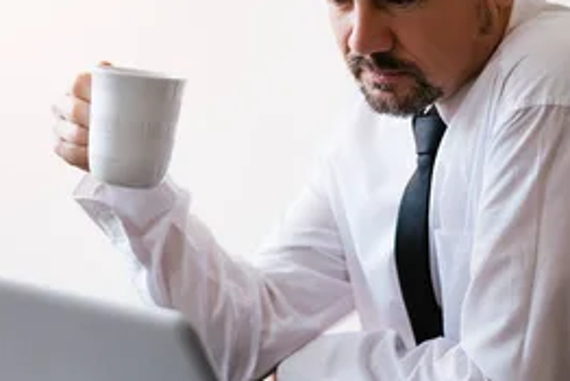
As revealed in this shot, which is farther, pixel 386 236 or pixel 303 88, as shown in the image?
pixel 303 88

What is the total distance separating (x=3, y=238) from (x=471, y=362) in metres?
1.66

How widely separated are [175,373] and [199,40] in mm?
1653

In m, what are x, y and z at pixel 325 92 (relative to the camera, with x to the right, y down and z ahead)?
(0.07, -0.16, 2.53)

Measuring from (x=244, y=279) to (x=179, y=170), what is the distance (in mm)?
1023

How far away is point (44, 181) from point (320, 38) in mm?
653

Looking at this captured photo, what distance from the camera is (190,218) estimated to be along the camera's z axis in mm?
1629

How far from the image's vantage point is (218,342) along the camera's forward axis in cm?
160

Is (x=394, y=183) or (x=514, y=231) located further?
(x=394, y=183)

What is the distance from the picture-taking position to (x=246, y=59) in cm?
261

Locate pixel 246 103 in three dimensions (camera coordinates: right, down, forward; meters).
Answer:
(-0.07, -0.15, 2.62)

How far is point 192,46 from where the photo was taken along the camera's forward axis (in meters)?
2.66

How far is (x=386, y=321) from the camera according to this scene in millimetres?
1746

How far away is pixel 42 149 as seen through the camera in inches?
112

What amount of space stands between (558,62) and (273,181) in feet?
3.75

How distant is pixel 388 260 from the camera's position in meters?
1.70

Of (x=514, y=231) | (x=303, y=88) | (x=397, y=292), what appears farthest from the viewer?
(x=303, y=88)

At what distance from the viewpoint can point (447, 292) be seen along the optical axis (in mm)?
1615

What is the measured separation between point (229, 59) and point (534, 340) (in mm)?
1315

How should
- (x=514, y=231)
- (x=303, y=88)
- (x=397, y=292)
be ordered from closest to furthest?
1. (x=514, y=231)
2. (x=397, y=292)
3. (x=303, y=88)

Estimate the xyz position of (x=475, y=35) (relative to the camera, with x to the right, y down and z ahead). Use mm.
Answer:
(199, -162, 1605)

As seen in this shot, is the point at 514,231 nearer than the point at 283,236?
Yes

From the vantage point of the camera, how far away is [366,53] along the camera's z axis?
1.58 meters
